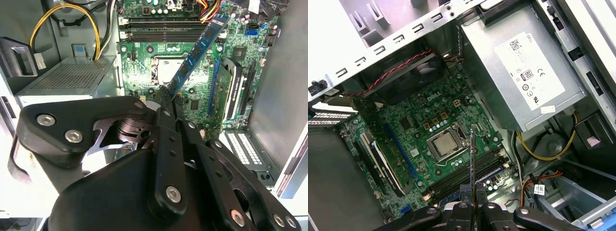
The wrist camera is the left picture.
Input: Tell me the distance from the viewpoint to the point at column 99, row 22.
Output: 296 millimeters
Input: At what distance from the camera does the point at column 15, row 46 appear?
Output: 175 millimeters
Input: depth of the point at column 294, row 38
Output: 256 millimeters
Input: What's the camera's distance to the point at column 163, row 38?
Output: 298 millimeters
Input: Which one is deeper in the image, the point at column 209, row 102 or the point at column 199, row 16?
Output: the point at column 209, row 102
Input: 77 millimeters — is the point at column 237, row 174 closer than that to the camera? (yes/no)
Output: no
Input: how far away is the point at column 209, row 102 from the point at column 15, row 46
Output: 299 millimeters
